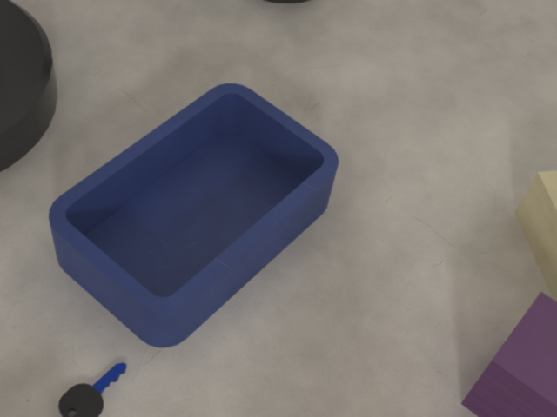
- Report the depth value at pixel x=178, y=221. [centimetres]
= 42.9
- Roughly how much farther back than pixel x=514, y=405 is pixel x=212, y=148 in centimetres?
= 10.4
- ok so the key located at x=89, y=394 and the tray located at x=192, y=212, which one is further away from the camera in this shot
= tray
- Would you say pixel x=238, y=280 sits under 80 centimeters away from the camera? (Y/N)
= Y.
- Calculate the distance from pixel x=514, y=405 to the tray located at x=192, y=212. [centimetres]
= 19.0
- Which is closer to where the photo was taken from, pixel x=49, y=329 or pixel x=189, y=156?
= pixel x=49, y=329
